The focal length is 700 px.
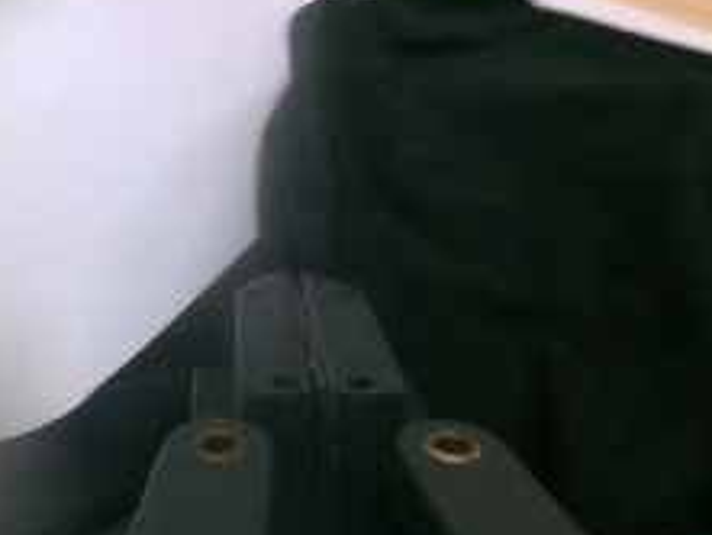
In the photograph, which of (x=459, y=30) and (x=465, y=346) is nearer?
(x=465, y=346)

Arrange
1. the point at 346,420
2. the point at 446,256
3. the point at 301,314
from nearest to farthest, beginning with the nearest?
the point at 346,420 < the point at 301,314 < the point at 446,256

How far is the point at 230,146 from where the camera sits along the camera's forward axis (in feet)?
0.739

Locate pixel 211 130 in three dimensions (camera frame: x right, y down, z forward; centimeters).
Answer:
(-4.8, -4.6, 22.9)

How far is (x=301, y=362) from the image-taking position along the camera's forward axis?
0.090 metres

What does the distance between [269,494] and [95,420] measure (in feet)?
0.336

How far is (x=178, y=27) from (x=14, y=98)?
0.070 meters

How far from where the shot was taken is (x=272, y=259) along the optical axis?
190 mm

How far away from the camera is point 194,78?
0.810ft

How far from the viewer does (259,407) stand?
0.269 ft

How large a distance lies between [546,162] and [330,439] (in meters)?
0.158

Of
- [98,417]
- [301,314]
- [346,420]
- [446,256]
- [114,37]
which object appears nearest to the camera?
[346,420]

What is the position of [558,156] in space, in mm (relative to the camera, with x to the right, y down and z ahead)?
(59, -33, 223)

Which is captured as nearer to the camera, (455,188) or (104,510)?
(104,510)

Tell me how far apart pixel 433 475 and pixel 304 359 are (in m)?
0.026

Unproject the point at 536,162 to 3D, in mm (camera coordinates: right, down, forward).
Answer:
(52, -31, 221)

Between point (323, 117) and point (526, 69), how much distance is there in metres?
0.077

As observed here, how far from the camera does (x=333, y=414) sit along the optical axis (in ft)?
0.272

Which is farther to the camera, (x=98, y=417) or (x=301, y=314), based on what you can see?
(x=98, y=417)

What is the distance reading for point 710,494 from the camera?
0.513 ft

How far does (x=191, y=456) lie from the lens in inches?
2.72

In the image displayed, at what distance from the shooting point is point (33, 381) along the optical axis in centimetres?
16.2

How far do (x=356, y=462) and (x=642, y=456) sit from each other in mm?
101
